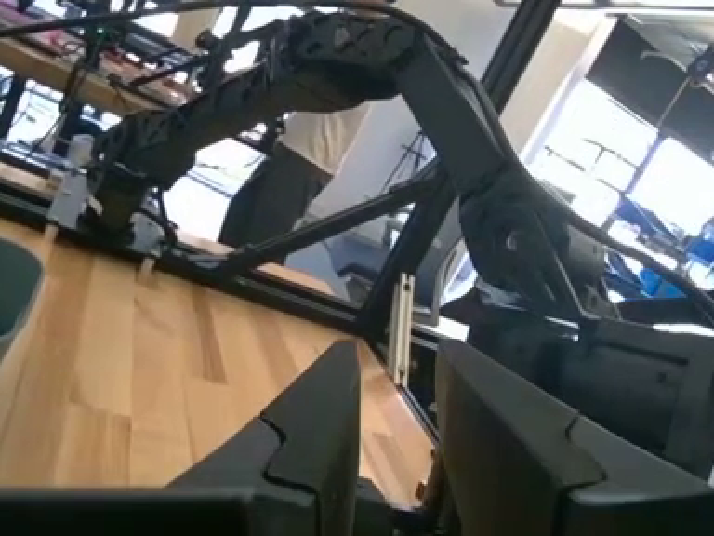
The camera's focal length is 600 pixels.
Operator: Give an estimate of the distance between the spot at (326, 389) and the spot at (575, 140).
A) 999.6 cm
B) 1906.1 cm
C) 524.2 cm
D) 274.9 cm
Robot: C) 524.2 cm
Operator: Let me know the depth of the spot at (326, 389).
A) 1.1 cm
B) 2.2 cm
C) 4.3 cm
D) 8.4 cm
Robot: D) 8.4 cm
Operator: Give the depth of the spot at (694, 51) relative to the camera.
A) 470.3 cm
B) 234.3 cm
Robot: A) 470.3 cm
Operator: Distance of the spot at (582, 443) from the lens?
A) 3.1 cm
B) 6.8 cm
Robot: B) 6.8 cm
Operator: I'm wondering how far the spot at (694, 51) is from the spot at (23, 298).
A) 369.6 cm
B) 251.1 cm
C) 800.9 cm
D) 544.1 cm
Robot: D) 544.1 cm
Operator: Please report the distance between the lens and the spot at (599, 458).
A) 10.1 cm
B) 6.4 cm
C) 15.8 cm
Robot: B) 6.4 cm
